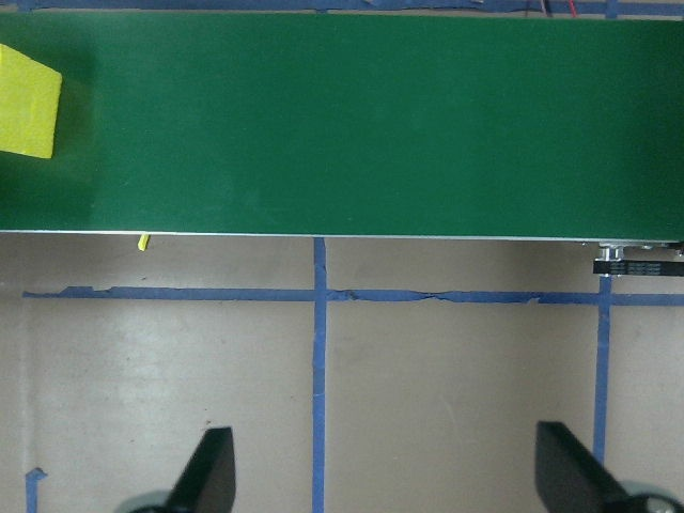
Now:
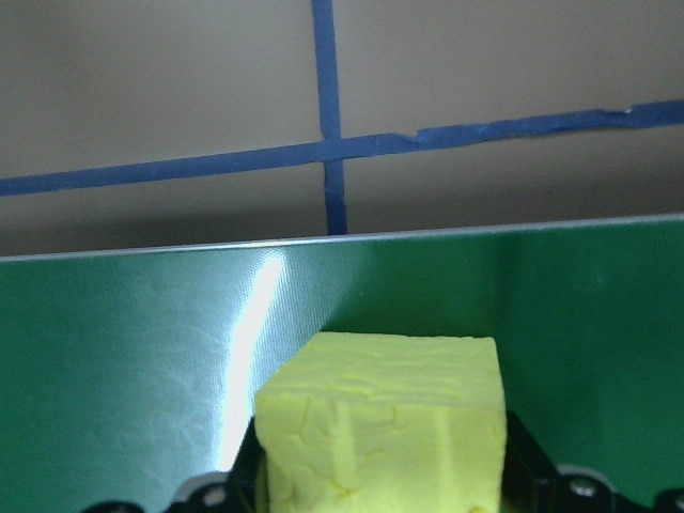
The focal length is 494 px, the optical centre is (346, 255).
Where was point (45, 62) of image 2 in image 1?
out of view
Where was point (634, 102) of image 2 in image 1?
out of view
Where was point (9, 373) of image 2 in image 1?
[122, 88]
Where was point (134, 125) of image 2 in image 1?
out of view
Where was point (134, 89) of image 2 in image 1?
out of view
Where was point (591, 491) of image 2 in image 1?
on the gripper
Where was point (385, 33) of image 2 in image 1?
out of view
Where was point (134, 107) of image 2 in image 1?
out of view
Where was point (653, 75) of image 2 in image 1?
out of view
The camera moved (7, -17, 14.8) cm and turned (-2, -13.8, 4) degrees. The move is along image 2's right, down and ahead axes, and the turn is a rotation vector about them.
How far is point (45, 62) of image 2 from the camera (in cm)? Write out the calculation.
Same point in image 1: out of view, so can't triangulate
Depth ≈ 28.0 cm
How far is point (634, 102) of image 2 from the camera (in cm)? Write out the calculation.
Same point in image 1: out of view, so can't triangulate
Depth ≈ 21.2 cm
